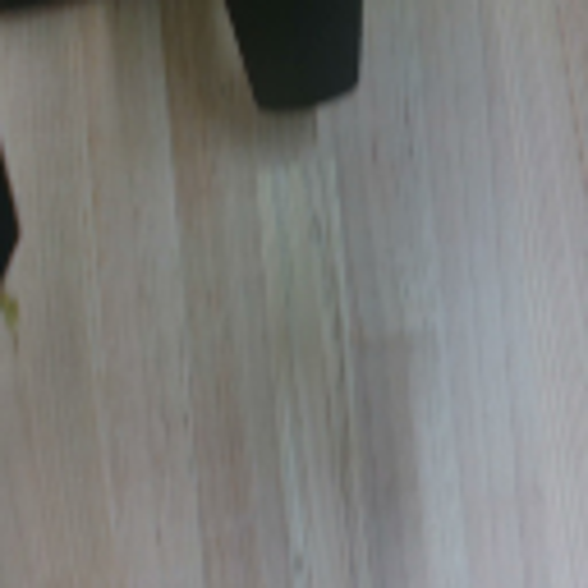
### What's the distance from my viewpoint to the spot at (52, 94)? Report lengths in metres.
Somewhere near 0.22 m.

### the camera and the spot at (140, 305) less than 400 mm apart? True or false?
true

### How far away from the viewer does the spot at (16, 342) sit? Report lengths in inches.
Close to 9 in.

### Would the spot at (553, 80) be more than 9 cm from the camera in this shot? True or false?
true

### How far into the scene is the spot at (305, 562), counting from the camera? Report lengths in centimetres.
Looks like 21 cm.

